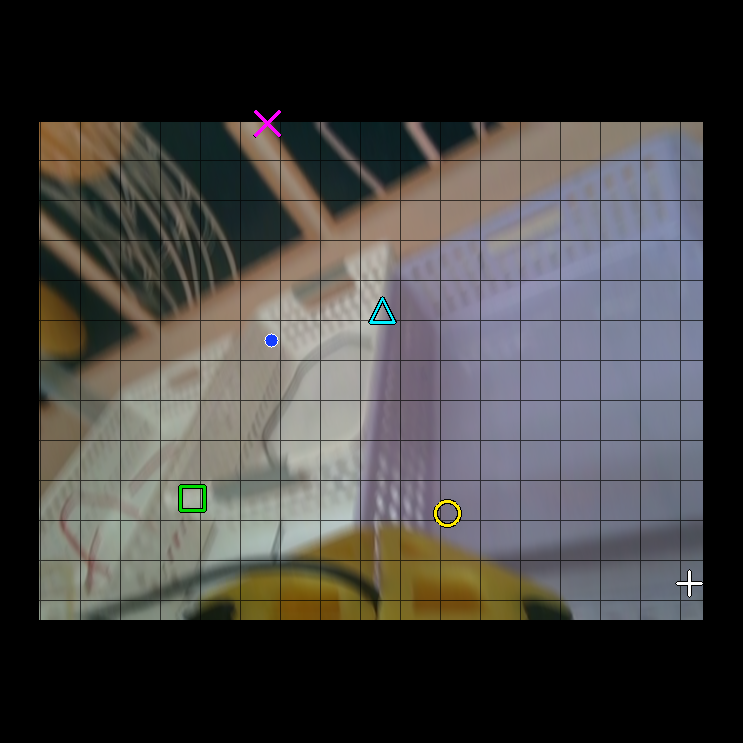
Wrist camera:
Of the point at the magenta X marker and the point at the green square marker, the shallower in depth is the point at the green square marker.
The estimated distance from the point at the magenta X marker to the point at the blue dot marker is 0.251 metres.
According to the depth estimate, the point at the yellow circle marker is 0.323 metres from the camera.
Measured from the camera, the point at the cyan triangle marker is 0.409 metres away.
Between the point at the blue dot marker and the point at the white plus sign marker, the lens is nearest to the point at the white plus sign marker.
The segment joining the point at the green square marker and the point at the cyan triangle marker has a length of 0.224 metres.
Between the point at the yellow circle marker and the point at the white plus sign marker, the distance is 0.163 metres.
